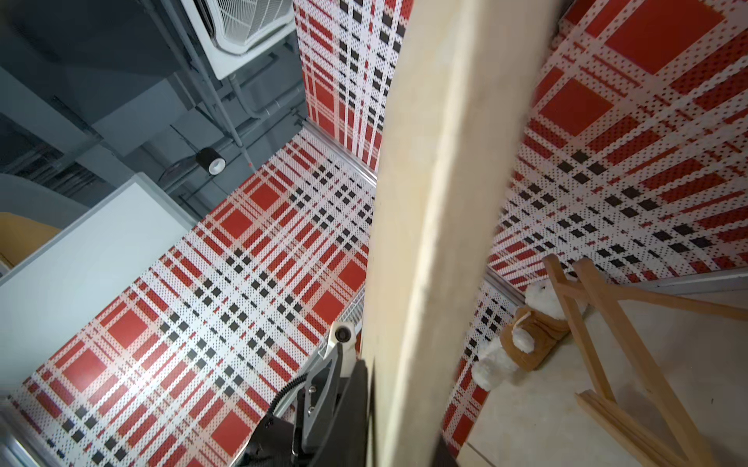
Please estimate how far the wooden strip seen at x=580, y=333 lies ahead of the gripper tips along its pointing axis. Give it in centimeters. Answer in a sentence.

Along where the gripper points, the separation between its tips and the wooden strip seen at x=580, y=333 is 21.8 cm.

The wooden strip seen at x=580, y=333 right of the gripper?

Yes.

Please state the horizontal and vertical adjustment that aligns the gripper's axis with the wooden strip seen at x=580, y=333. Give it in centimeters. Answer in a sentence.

To line the gripper up with the wooden strip seen at x=580, y=333 in its own frame, it should move 29.5 cm to the right and 20.8 cm down.

